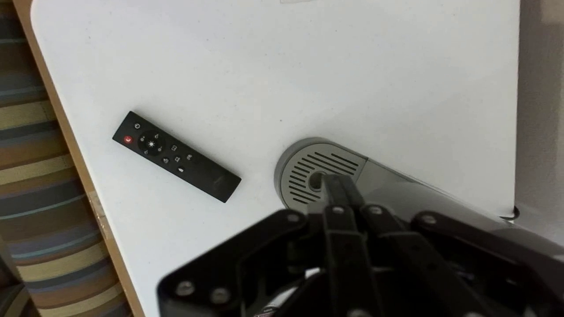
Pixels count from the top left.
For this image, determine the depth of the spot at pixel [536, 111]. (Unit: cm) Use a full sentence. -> The distance between the lens and the spot at pixel [536, 111] is 67.5 centimetres.
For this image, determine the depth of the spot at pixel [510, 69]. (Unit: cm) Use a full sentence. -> The distance between the lens and the spot at pixel [510, 69] is 47.9 centimetres.
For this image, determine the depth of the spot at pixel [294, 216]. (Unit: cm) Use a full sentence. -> The distance between the lens and the spot at pixel [294, 216] is 12.0 centimetres.
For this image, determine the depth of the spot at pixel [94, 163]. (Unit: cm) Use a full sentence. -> The distance between the lens and the spot at pixel [94, 163] is 37.7 centimetres.
